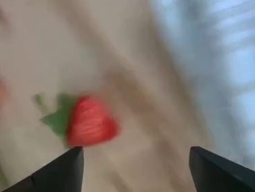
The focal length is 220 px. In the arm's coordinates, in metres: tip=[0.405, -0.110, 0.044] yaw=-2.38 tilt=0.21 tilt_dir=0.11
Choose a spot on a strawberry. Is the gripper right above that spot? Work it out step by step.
Strawberry: at (89, 122)
Where the gripper would land: (148, 128)
Offset right in the image ≈ -0.038 m
Offset up in the image ≈ 0.006 m
Image right, in the arm's axes = (cos(yaw), sin(yaw)) = (cos(-2.38), sin(-2.38)) = (-0.724, -0.690)
Image up, in the arm's axes = (-sin(yaw), cos(yaw)) = (0.690, -0.724)
Move = offset right × image right + offset up × image up = -0.038 × (-0.724, -0.690) + 0.006 × (0.690, -0.724) = (0.032, 0.022) m
Goal = tip + move = (0.405, -0.110) + (0.032, 0.022) = (0.437, -0.088) m
Distance to move = √(0.032² + 0.022²) = 0.039 m
Lined up (within 0.02 m)? 0.039 ≥ 0.02, so no
